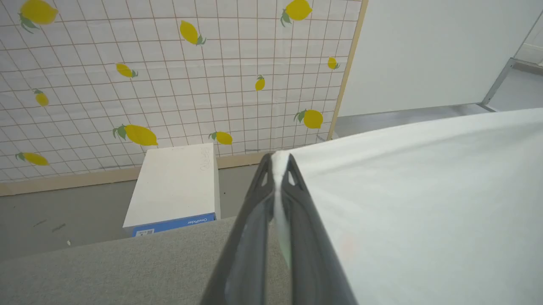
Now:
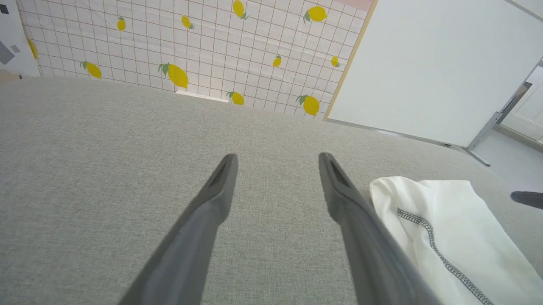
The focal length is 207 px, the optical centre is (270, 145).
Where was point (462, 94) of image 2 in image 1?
[474, 50]
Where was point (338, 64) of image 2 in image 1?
[337, 65]
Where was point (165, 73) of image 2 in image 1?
[124, 136]
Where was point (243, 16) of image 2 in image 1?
[199, 40]
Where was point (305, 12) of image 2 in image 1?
[281, 12]
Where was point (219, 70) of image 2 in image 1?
[190, 113]
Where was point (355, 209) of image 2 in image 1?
on the gripper
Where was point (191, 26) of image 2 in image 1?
[134, 73]
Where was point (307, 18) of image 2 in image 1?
[286, 20]
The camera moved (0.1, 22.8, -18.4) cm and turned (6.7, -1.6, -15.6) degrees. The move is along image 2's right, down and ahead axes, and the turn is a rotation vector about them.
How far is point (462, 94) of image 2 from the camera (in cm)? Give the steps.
Match in image 1: (474, 50)
Lens distortion: too large to triangulate
Depth ≈ 116.6 cm
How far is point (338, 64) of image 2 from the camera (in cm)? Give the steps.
Match in image 1: (337, 65)
Lens distortion: small
Corrected for the turn = (337, 65) rotated by (-6.7, 1.6, 15.6) degrees = (357, 112)
Disparity in y = 112 − 64 = 48 px
Pixels from centre = 112 − 145 = -33 px
Depth = (focal length × move down − pixels from centre × move ahead) ÷ disparity = (207 × 22.8 − (-33) × (-18.4)) ÷ 48 = (4719.6 − 607.2) ÷ 48 = 4112.4 ÷ 48 = 85.7 cm
